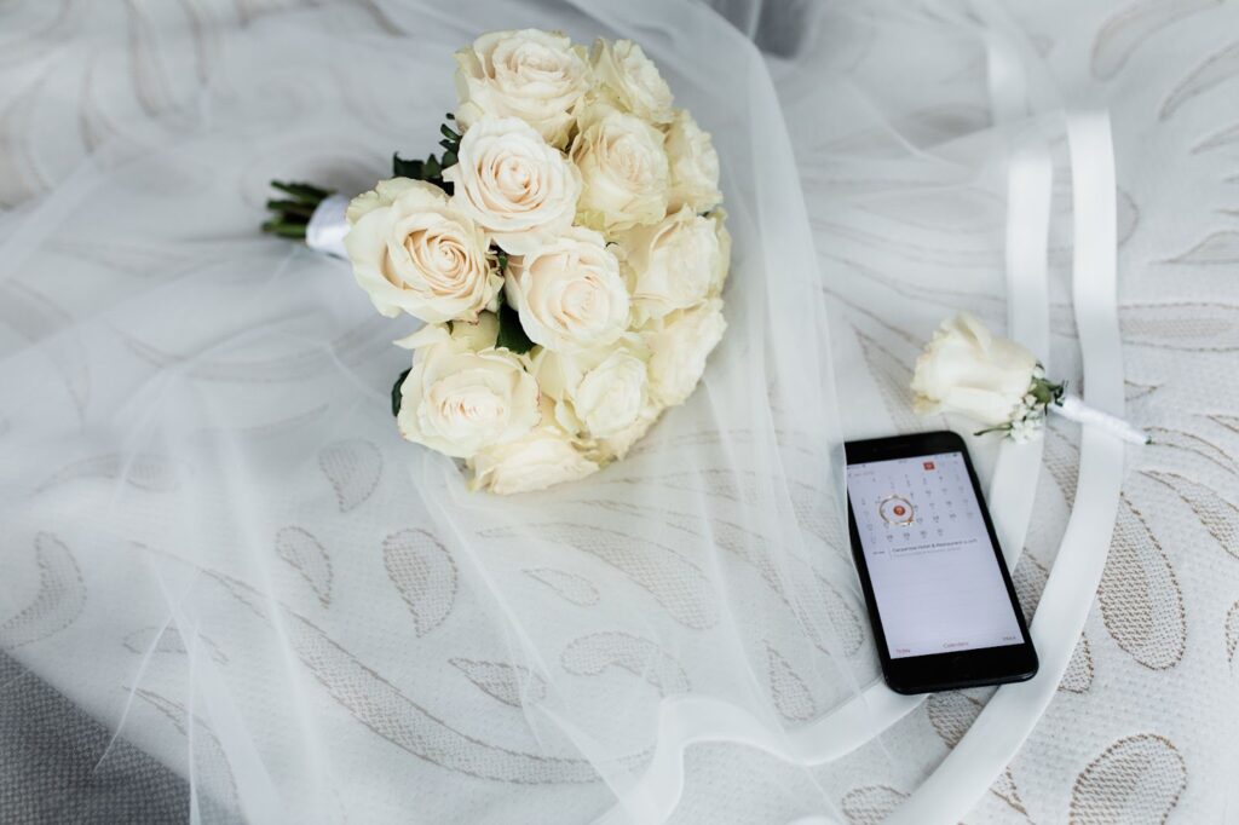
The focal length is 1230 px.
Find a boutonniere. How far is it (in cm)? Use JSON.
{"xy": [996, 384], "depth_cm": 57.9}
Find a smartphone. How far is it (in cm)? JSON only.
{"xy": [932, 566], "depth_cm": 56.1}
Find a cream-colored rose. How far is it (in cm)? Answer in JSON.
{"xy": [420, 253], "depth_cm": 49.1}
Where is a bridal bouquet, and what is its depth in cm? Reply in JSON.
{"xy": [543, 260], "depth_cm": 50.5}
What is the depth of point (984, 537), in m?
0.568
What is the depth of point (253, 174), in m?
0.781
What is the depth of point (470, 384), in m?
0.508
